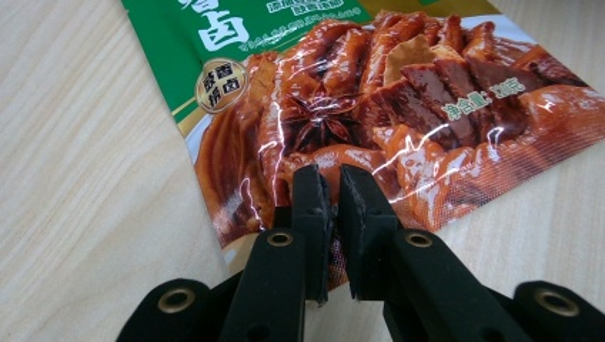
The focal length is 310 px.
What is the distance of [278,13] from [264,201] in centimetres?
9.1

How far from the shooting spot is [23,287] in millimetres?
110

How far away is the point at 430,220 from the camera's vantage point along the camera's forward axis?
109mm

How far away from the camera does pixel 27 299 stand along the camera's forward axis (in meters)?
0.11

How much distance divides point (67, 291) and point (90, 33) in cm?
12.6

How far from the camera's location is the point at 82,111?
13.8 cm

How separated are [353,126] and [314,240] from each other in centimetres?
5.7

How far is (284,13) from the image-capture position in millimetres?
144

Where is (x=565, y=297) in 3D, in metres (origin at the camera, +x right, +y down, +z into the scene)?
(0.047, 0.022, 0.054)

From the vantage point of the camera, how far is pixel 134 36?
15.6 centimetres

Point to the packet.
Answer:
(398,91)

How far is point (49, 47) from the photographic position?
15.4cm

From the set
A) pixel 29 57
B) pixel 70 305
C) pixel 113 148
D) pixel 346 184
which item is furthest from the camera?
pixel 29 57

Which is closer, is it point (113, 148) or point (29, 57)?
point (113, 148)

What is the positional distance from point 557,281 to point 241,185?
4.55 inches

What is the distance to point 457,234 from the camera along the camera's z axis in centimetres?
11.3

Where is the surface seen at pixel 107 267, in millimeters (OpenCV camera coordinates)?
(-70, 35, 112)

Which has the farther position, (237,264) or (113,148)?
(113,148)
